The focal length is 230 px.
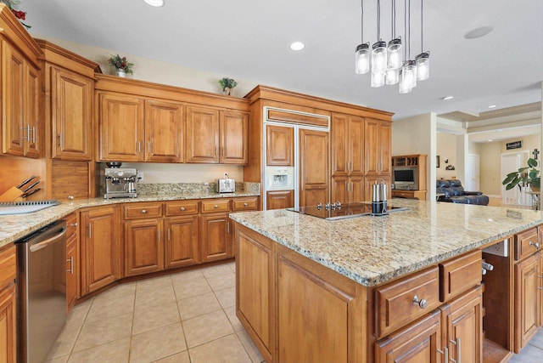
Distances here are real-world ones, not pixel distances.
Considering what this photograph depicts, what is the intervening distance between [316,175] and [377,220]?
2.26 m

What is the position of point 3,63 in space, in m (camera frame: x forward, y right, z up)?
(1.66, -1.92, 0.85)

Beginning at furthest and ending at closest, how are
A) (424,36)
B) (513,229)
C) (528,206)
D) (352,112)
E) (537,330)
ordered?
(528,206) > (352,112) > (424,36) > (537,330) > (513,229)

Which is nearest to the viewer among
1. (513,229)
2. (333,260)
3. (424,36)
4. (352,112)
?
(333,260)

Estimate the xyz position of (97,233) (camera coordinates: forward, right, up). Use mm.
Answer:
(2303, -1725, -514)

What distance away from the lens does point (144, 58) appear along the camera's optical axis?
314 centimetres

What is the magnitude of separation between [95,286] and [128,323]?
0.68 metres

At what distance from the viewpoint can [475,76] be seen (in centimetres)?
369

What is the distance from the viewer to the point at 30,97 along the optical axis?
1993 mm

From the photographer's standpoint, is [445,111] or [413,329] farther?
[445,111]

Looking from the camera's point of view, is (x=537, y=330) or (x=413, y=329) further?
(x=537, y=330)

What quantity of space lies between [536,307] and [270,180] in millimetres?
2701

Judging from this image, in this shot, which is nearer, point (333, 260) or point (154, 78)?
point (333, 260)

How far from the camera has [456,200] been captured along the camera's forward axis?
19.9 feet

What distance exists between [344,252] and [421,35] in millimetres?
2862

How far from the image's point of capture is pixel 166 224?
2756 millimetres

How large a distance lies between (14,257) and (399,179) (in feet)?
23.3

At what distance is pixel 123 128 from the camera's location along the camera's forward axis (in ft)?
9.09

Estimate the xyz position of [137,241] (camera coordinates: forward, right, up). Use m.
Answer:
(2.62, -1.52, -0.67)

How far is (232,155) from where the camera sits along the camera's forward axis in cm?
343

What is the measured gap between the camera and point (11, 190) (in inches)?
78.4

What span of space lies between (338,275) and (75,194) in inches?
113

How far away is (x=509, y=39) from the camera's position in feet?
8.79
